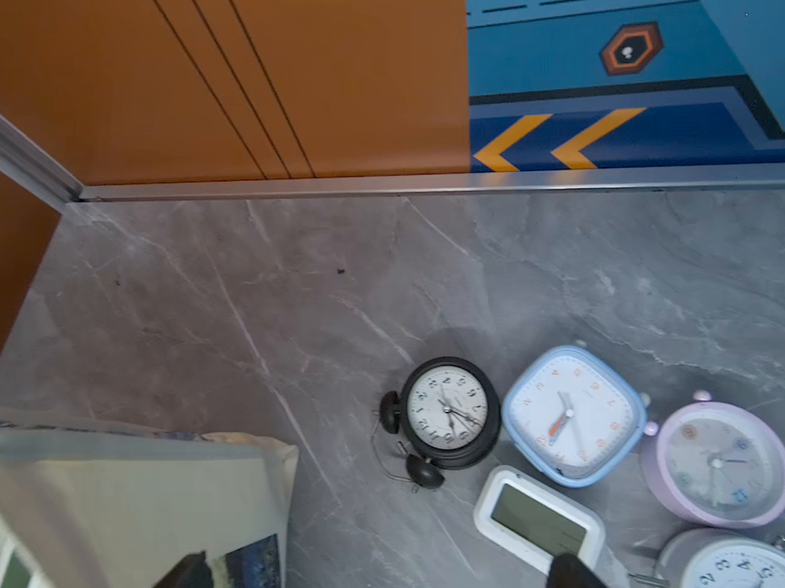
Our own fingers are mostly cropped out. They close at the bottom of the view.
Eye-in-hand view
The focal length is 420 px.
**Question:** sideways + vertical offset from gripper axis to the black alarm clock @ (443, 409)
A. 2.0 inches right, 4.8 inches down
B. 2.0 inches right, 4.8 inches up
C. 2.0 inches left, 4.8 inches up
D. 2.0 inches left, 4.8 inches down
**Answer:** A

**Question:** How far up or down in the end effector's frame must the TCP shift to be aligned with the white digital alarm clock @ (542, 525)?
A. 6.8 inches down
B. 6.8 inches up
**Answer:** A

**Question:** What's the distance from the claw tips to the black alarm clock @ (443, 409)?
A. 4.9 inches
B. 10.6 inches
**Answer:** B

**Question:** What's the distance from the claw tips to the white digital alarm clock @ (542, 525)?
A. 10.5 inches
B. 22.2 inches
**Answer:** A

